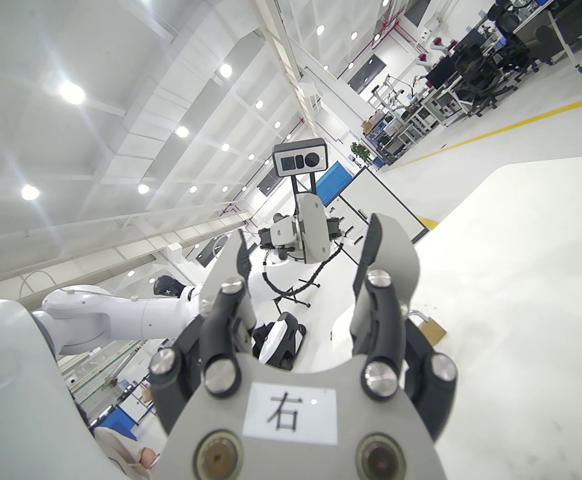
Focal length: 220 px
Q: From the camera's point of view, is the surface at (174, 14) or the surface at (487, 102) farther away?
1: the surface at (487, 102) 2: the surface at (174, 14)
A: 1
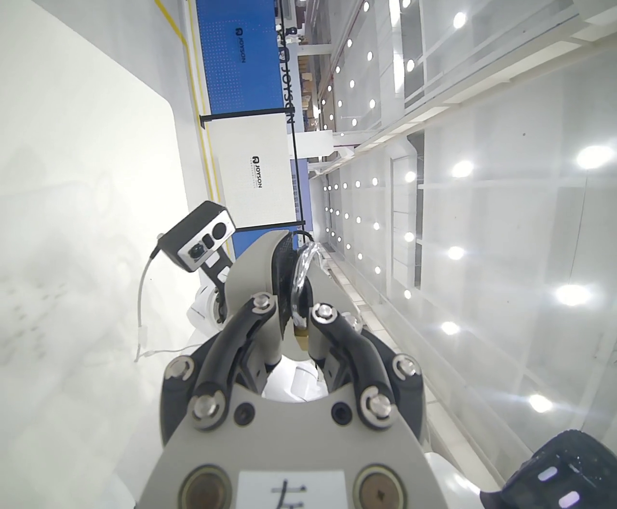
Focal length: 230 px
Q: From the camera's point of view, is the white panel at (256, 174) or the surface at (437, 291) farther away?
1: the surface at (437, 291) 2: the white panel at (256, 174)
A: 1
